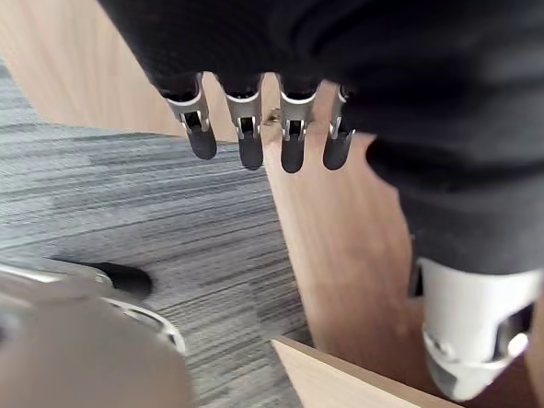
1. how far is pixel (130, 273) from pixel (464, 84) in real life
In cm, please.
Roughly 59.0 centimetres in a straight line.
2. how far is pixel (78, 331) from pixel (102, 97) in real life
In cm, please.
Roughly 42.4 centimetres in a straight line.
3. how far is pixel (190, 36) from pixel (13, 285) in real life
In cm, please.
Roughly 22.3 centimetres in a straight line.
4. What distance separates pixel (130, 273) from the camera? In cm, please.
I'd estimate 53.2 centimetres.
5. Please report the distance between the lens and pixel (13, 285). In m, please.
Its depth is about 0.194 metres.
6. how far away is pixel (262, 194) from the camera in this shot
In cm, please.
The camera is 68.6 centimetres from pixel (262, 194).
